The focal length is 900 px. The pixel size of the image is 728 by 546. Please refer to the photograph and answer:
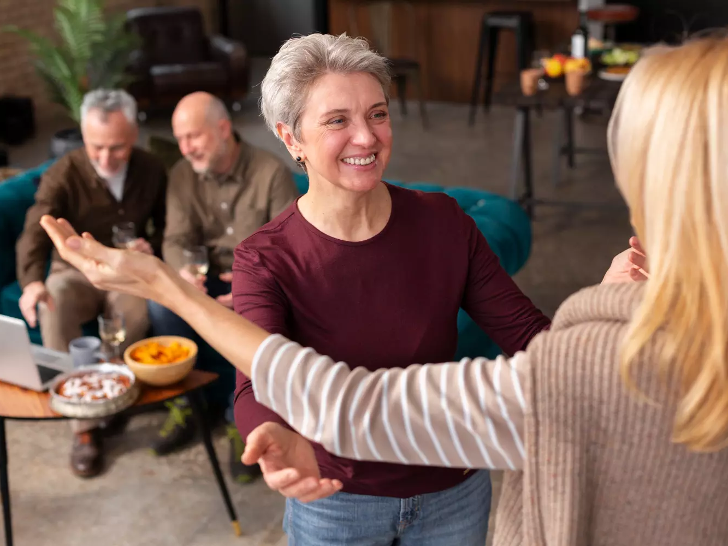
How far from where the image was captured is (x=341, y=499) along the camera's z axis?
1.53m

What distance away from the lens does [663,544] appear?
0.97 meters

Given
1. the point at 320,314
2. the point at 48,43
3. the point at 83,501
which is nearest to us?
the point at 320,314

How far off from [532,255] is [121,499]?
290 centimetres

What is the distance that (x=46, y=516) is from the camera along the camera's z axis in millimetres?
2923

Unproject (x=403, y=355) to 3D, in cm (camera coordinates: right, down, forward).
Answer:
(7, 14, 151)

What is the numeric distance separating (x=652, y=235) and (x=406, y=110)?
7.69m

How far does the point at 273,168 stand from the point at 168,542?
141 cm

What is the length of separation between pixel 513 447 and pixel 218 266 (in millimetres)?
2577

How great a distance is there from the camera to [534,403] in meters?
0.92

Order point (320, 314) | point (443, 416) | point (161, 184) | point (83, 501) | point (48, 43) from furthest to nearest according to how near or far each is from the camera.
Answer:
point (48, 43), point (161, 184), point (83, 501), point (320, 314), point (443, 416)

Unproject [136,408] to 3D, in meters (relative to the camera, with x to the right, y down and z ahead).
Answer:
(-0.67, 0.40, 2.63)

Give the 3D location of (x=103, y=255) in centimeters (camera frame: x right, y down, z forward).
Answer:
(-30, -2, 104)

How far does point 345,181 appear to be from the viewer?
59.7 inches

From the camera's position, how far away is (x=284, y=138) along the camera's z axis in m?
1.60

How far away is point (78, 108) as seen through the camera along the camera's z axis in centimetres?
614

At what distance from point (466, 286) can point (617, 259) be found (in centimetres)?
29

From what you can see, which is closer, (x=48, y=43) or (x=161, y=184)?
(x=161, y=184)

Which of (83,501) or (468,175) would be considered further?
(468,175)

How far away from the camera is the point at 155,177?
11.8 ft

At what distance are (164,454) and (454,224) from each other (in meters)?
2.02

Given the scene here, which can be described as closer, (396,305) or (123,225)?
(396,305)

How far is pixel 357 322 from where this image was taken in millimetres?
1495
